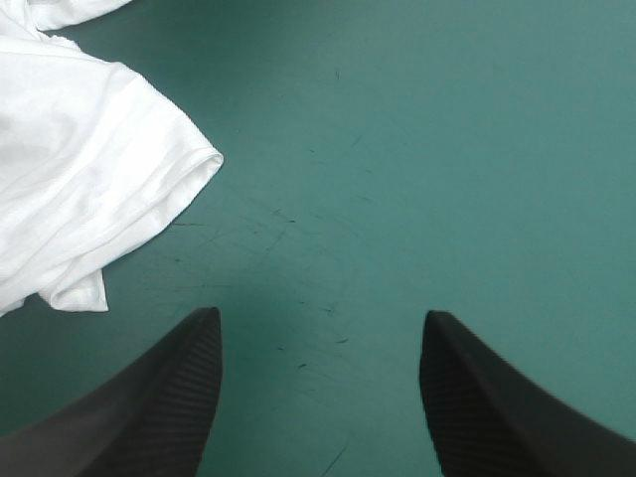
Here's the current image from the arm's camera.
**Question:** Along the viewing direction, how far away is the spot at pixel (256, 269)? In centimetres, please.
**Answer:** about 34.2 centimeters

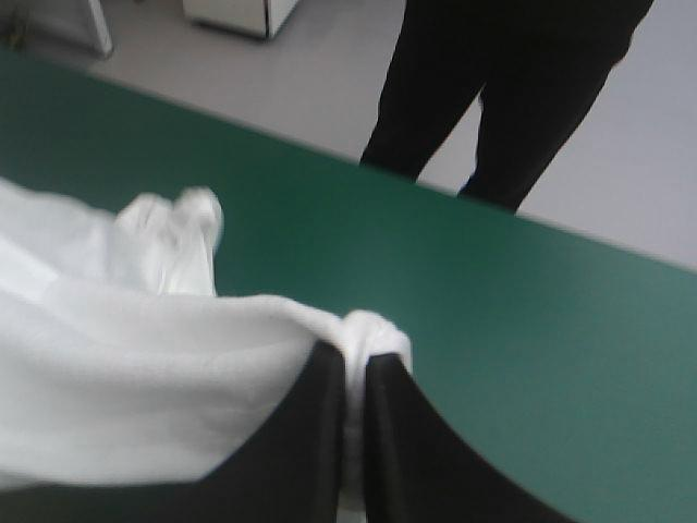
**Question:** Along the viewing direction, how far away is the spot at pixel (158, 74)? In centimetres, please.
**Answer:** about 212.6 centimeters

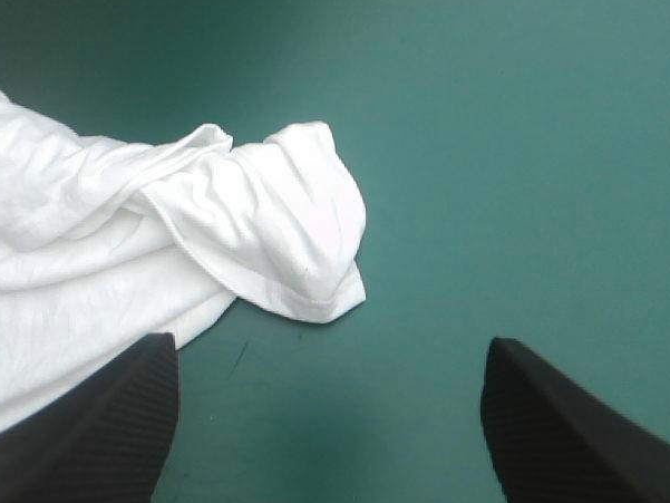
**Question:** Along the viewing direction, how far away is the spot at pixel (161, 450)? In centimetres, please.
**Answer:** about 11.3 centimeters

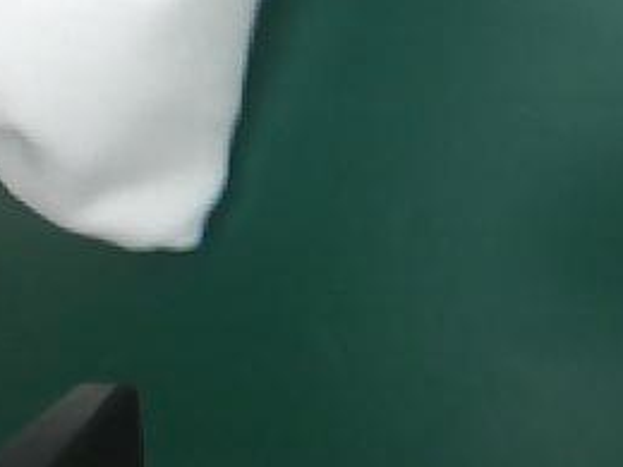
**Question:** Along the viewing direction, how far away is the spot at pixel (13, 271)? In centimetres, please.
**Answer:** about 29.5 centimeters

